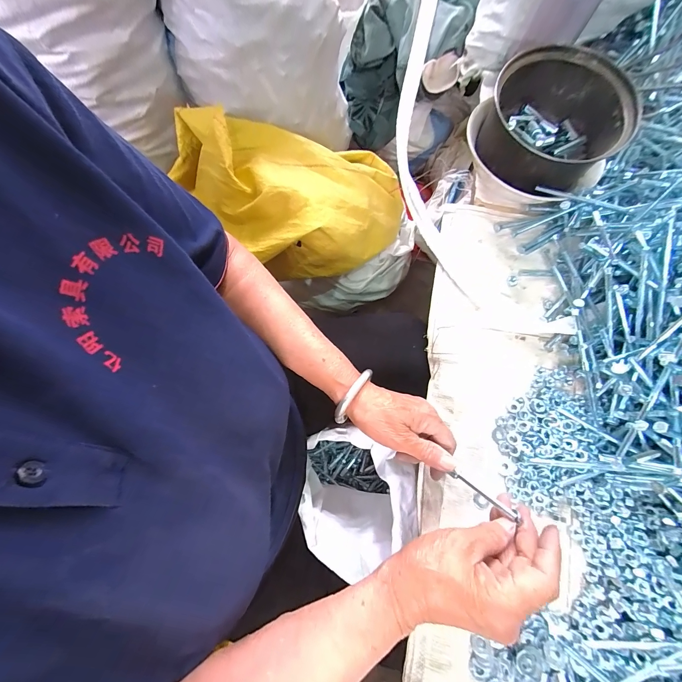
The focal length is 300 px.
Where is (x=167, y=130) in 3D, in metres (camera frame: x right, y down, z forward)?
(-0.279, -0.339, 0.480)

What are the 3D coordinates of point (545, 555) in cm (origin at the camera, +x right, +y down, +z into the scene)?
(15.5, 16.3, 22.7)

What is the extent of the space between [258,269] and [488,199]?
14.45 inches

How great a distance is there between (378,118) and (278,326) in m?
0.61

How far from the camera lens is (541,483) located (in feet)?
1.13

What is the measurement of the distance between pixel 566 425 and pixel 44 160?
0.51m

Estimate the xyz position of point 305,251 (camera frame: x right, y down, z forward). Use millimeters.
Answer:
(-59, -147, 492)

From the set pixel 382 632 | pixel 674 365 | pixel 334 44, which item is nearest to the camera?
pixel 382 632

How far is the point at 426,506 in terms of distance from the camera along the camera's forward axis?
0.35 meters

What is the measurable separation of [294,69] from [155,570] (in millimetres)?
587

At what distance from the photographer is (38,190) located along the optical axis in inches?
6.02

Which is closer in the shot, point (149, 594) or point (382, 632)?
point (149, 594)

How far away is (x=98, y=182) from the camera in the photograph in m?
0.17

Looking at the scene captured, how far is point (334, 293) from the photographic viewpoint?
0.62m

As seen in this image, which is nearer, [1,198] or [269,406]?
[1,198]

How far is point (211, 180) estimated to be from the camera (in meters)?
0.41

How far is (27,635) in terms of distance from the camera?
13.8 cm

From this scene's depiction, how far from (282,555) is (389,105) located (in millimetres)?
873

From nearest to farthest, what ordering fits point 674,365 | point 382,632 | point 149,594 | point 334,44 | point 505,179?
point 149,594 → point 382,632 → point 674,365 → point 505,179 → point 334,44

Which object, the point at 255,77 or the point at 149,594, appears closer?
the point at 149,594

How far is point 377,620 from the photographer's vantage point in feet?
0.75

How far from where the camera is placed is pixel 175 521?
0.20m

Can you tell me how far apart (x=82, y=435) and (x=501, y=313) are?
436mm
